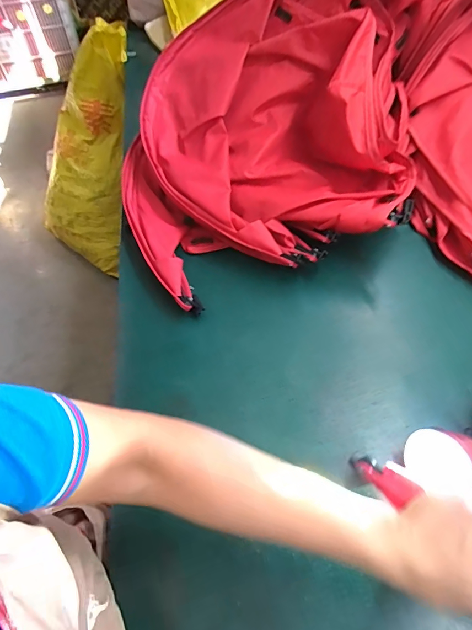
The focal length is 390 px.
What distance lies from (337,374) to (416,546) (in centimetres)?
24.4

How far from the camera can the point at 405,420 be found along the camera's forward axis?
485 millimetres

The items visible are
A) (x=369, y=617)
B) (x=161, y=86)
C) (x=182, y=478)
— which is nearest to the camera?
(x=182, y=478)

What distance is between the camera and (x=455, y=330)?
0.573 metres

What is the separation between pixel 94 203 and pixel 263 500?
1.393m

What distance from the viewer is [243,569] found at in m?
0.401

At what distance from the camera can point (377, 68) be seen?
655 mm

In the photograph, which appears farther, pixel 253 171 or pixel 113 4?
pixel 113 4

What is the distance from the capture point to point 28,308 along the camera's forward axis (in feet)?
5.364

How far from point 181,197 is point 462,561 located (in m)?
0.610

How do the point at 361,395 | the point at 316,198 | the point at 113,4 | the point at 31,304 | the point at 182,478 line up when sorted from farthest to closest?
the point at 31,304 > the point at 113,4 > the point at 316,198 > the point at 361,395 > the point at 182,478

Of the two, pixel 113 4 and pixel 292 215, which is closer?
pixel 292 215

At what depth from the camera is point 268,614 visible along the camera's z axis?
375mm

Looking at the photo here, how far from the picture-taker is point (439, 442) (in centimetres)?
40.6

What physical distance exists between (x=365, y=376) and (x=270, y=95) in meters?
0.528

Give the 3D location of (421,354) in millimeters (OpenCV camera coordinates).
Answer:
(260, 56, 548)

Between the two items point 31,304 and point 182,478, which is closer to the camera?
point 182,478

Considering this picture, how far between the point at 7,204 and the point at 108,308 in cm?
100.4

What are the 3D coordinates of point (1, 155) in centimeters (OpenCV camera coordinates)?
(-138.3, -94.0, 230.8)

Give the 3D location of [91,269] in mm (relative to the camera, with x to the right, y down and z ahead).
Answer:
(-608, -192, 1646)

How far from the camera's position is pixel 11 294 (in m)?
1.687

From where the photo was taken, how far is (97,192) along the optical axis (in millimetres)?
1466

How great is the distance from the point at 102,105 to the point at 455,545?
1478mm
